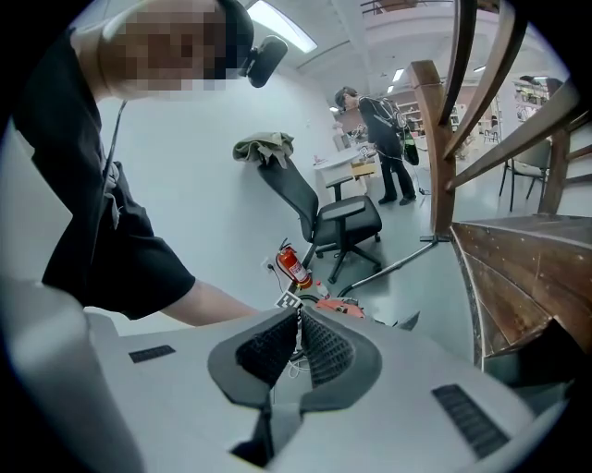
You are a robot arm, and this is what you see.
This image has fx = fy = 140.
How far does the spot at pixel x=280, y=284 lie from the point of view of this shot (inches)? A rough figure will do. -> Around 45 in.
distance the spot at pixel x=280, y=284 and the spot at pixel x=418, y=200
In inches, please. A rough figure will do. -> Around 76 in.
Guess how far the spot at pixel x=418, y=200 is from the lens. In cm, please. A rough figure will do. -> Around 145 cm.
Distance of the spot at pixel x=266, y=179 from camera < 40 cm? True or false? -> False.
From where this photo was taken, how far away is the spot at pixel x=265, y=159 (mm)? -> Around 801 mm.
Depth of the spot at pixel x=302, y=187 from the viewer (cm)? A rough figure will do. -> Around 107 cm.
